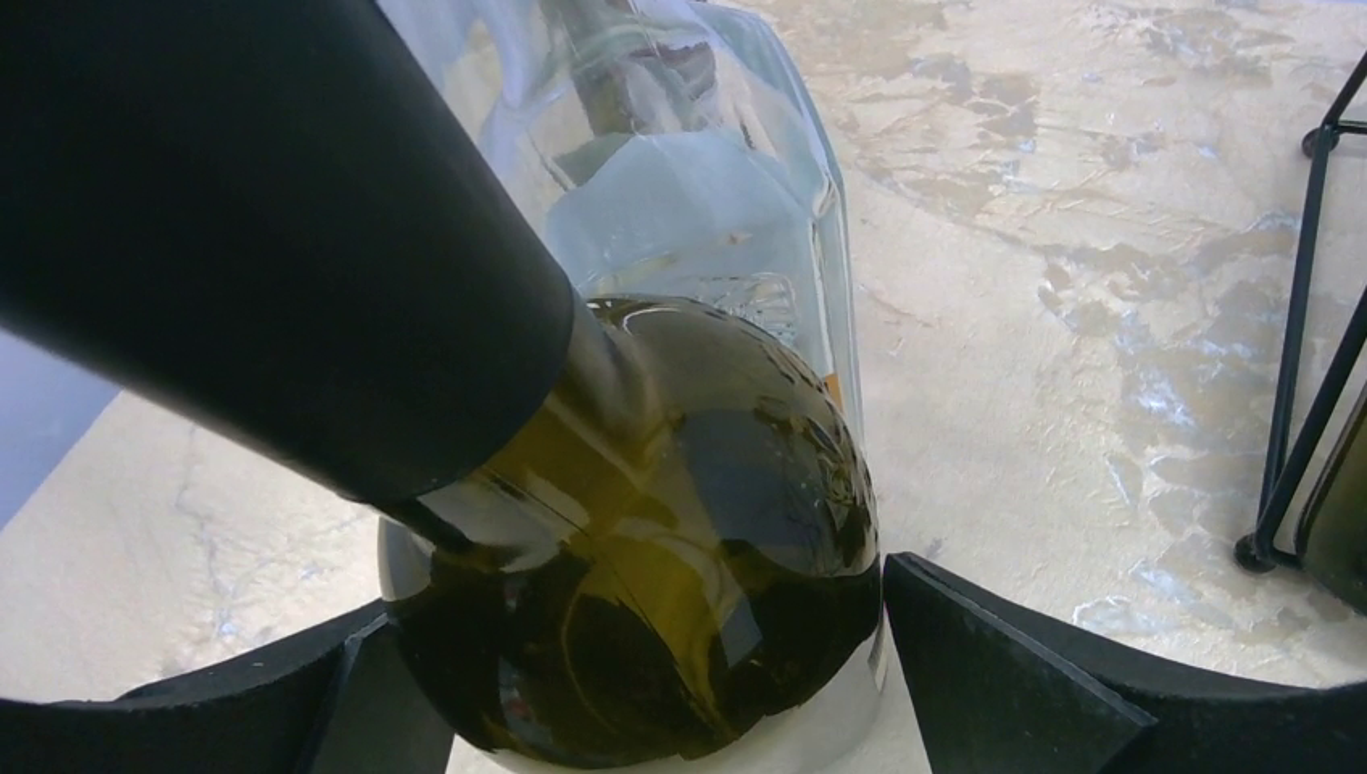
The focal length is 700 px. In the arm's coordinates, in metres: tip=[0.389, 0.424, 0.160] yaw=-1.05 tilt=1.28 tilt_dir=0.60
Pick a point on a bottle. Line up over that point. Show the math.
Bottle: pixel (595, 450)
Spot straight below the gripper: (787, 674)
Error right in the picture ≈ 0.009 m, ignoring height (the point only appears left of the landing spot because of the viewpoint)
Error up in the picture ≈ -0.007 m, ignoring height (the point only appears above the landing spot because of the viewpoint)
Picture right, in the arm's axes = (cos(yaw), sin(yaw)) = (cos(-1.05), sin(-1.05)) = (0.498, -0.867)
Picture up, in the arm's axes = (-sin(yaw), cos(yaw)) = (0.867, 0.498)
Move = error right · picture right + error up · picture up = 0.009 · (0.498, -0.867) + (-0.007) · (0.867, 0.498) = (-0.002, -0.011) m
Target = tip + move = (0.389, 0.424) + (-0.002, -0.011) = (0.387, 0.413) m
Length of the move = √((-0.002)² + (-0.011)²) = 0.011 m
Lined up before the move (within 0.02 m)? 0.011 < 0.02, so yes
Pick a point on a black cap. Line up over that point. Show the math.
Black cap: pixel (278, 258)
Spot straight below the gripper: (787, 674)
Error right in the picture ≈ 0.004 m
Error up in the picture ≈ -0.013 m, ignoring height (the point only appears above the landing spot because of the viewpoint)
Picture right, in the arm's axes = (cos(yaw), sin(yaw)) = (cos(-1.05), sin(-1.05)) = (0.498, -0.867)
Picture up, in the arm's axes = (-sin(yaw), cos(yaw)) = (0.867, 0.498)
Move = error right · picture right + error up · picture up = 0.004 · (0.498, -0.867) + (-0.013) · (0.867, 0.498) = (-0.009, -0.010) m
Target = tip + move = (0.389, 0.424) + (-0.009, -0.010) = (0.380, 0.414) m
Length of the move = √((-0.009)² + (-0.010)²) = 0.013 m
Lined up before the move (within 0.02 m)? 0.013 < 0.02, so yes
